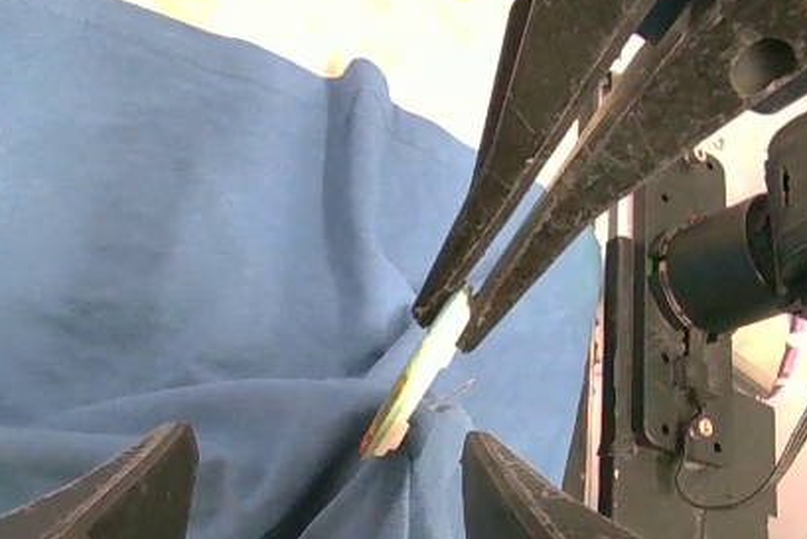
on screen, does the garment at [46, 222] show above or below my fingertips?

In the image, the garment at [46, 222] is above the fingertips.

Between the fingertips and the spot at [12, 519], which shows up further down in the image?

In the image, the spot at [12, 519] appears further down.

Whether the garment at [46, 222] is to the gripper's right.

no

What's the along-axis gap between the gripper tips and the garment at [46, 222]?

Roughly 0.134 m ahead of the tips.

